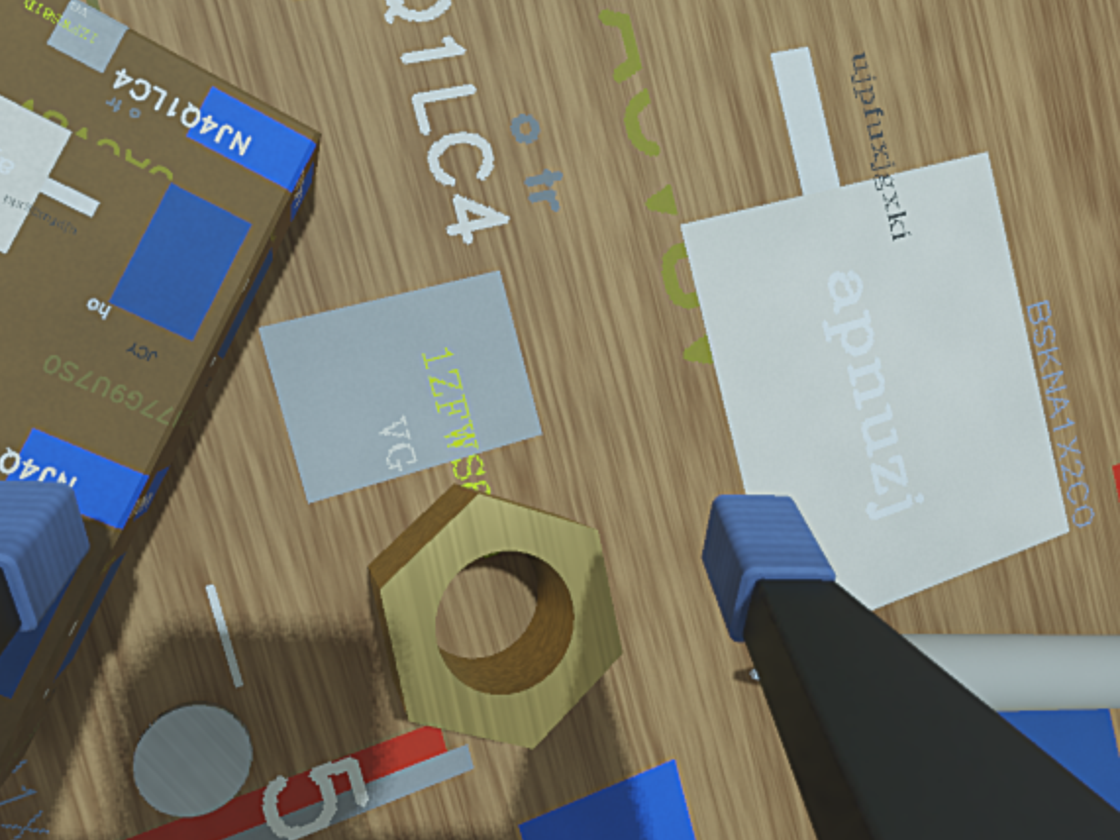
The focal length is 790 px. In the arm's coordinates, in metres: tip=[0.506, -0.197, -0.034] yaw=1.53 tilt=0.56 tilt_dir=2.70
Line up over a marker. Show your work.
Marker: at (1030, 668)
Spot straight below the gripper: (359, 484)
Gap right in the picture ≈ 0.139 m
Gap up in the picture ≈ -0.038 m
Picture right, in the arm's axes = (cos(yaw), sin(yaw)) = (cos(1.53), sin(1.53)) = (0.041, 0.999)
Picture up, in the arm's axes = (-sin(yaw), cos(yaw)) = (-0.999, 0.041)
Move = gap right · picture right + gap up · picture up = 0.139 · (0.041, 0.999) + (-0.038) · (-0.999, 0.041) = (0.044, 0.137) m
Goal = tip + move = (0.506, -0.197) + (0.044, 0.137) = (0.550, -0.060) m
Length of the move = √(0.044² + 0.137²) = 0.144 m
Lined up to begin with (within 0.02 m)? 0.144 ≥ 0.02, so no
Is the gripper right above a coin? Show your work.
Coin: at (193, 758)
Spot straight below the gripper: (359, 484)
Gap right in the picture ≈ -0.028 m
Gap up in the picture ≈ -0.047 m
Picture right, in the arm's axes = (cos(yaw), sin(yaw)) = (cos(1.53), sin(1.53)) = (0.041, 0.999)
Picture up, in the arm's axes = (-sin(yaw), cos(yaw)) = (-0.999, 0.041)
Move = gap right · picture right + gap up · picture up = -0.028 · (0.041, 0.999) + (-0.047) · (-0.999, 0.041) = (0.046, -0.030) m
Goal = tip + move = (0.506, -0.197) + (0.046, -0.030) = (0.552, -0.227) m
Length of the move = √(0.046² + (-0.030)²) = 0.055 m
Lined up (within 0.02 m)? 0.055 ≥ 0.02, so no
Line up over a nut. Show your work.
Nut: at (528, 666)
Spot straight below the gripper: (359, 484)
Gap right in the picture ≈ 0.029 m
Gap up in the picture ≈ -0.032 m
Picture right, in the arm's axes = (cos(yaw), sin(yaw)) = (cos(1.53), sin(1.53)) = (0.041, 0.999)
Picture up, in the arm's axes = (-sin(yaw), cos(yaw)) = (-0.999, 0.041)
Move = gap right · picture right + gap up · picture up = 0.029 · (0.041, 0.999) + (-0.032) · (-0.999, 0.041) = (0.033, 0.028) m
Goal = tip + move = (0.506, -0.197) + (0.033, 0.028) = (0.539, -0.169) m
Length of the move = √(0.033² + 0.028²) = 0.043 m
Lined up to begin with (within 0.02 m)? 0.043 ≥ 0.02, so no
